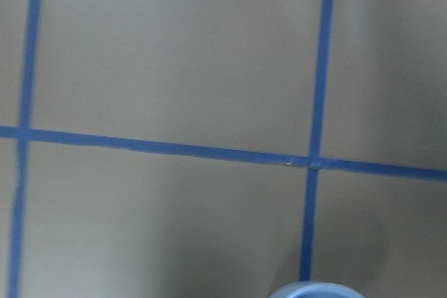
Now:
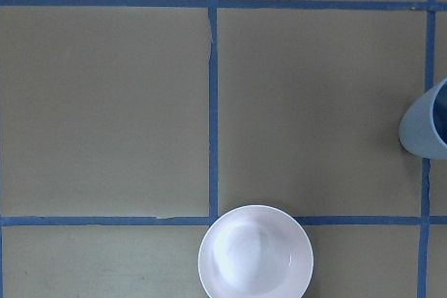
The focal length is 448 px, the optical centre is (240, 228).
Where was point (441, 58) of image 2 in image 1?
[322, 228]
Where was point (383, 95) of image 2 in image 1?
[247, 270]
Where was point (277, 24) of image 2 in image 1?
[113, 173]
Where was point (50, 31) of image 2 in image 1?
out of view
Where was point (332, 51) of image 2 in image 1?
[183, 211]
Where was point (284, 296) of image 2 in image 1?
out of view
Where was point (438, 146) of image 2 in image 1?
out of view
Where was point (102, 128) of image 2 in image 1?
out of view
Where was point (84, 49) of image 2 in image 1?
out of view
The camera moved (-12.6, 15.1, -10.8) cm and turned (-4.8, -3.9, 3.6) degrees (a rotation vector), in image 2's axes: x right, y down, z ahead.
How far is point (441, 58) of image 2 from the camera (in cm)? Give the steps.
In image 1: (322, 228)
Lens distortion: small
Without the rotation = (322, 228) rotated by (4.8, 3.9, -3.6) degrees = (353, 184)
Disparity in y = 184 − 58 = 126 px
Pixels from centre = 184 − 228 = -44 px
Depth = (focal length × move down − pixels from centre × move ahead) / disparity = (448 × 15.1 − (-44) × (-10.8)) / 126 = (6764.8 − 475.2) / 126 = 6289.6 / 126 = 49.9 cm
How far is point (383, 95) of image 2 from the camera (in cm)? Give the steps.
In image 1: (247, 270)
Lens distortion: small
Without the rotation = (247, 270) rotated by (4.8, 3.9, -3.6) degrees = (279, 231)
Disparity in y = 231 − 95 = 136 px
Pixels from centre = 231 − 228 = 3 px
Depth = (focal length × move down − pixels from centre × move ahead) / disparity = (448 × 15.1 − 3 × (-10.8)) / 136 = (6764.8 − (-32.4)) / 136 = 6797.2 / 136 = 50.0 cm
